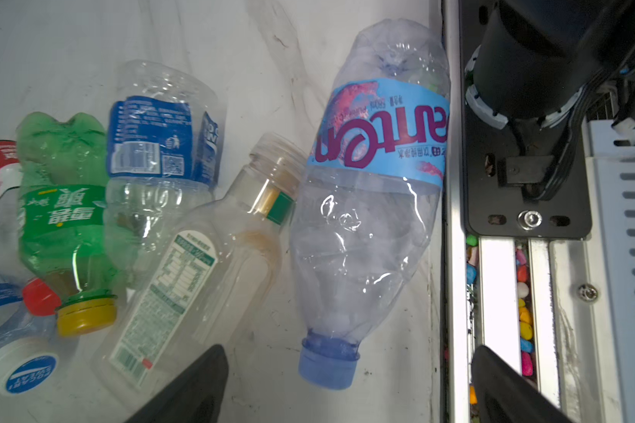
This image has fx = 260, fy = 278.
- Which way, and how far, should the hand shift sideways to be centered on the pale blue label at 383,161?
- 16 millimetres right
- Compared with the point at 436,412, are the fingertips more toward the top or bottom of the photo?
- top
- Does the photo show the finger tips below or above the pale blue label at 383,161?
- below
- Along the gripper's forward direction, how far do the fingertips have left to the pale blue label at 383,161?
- 73 millimetres
